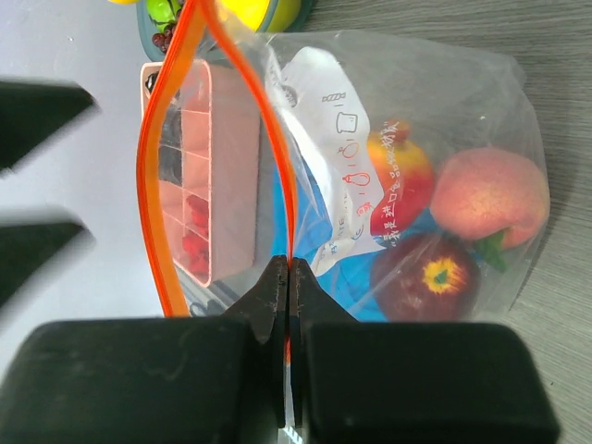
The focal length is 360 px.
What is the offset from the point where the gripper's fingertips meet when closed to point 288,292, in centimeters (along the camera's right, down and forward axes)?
(0.0, 0.2, -4.6)

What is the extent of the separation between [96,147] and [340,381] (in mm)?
759

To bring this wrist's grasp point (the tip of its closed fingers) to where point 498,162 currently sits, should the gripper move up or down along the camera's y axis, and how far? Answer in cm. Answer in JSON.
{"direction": "up", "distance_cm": 5.7}

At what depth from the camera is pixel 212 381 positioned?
33mm

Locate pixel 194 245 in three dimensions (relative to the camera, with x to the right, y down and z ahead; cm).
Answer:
(-15.5, 3.6, 54.8)

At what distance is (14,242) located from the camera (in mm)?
123

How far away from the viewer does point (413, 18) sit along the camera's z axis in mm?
313

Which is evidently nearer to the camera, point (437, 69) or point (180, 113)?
point (437, 69)

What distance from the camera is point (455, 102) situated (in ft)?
0.927

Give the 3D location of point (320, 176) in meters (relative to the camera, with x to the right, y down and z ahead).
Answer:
(0.010, -0.019, 0.153)

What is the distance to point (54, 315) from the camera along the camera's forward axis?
71.8cm

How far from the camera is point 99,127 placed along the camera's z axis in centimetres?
66.2

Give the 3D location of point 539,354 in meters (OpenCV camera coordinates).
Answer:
(0.188, 0.103, 0.277)

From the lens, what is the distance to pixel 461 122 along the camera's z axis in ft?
0.893

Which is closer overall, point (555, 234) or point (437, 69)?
point (555, 234)

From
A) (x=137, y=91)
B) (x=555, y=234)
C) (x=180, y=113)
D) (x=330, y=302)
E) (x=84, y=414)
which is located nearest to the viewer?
(x=84, y=414)

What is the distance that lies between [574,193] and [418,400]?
282 millimetres

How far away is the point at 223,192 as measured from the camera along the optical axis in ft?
1.569

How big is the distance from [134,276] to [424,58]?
73.7 cm

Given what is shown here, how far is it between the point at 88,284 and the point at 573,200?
812 millimetres

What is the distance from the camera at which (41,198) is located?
25.19 inches

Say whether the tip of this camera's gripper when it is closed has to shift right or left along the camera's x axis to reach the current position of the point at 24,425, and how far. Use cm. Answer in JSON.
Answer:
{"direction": "left", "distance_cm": 2.0}

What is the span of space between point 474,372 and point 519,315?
0.305 m

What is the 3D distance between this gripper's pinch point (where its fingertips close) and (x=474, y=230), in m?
0.150

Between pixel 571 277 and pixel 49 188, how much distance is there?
2.474ft

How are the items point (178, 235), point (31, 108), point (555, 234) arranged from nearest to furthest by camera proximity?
point (31, 108) → point (555, 234) → point (178, 235)

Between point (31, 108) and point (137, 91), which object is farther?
point (137, 91)
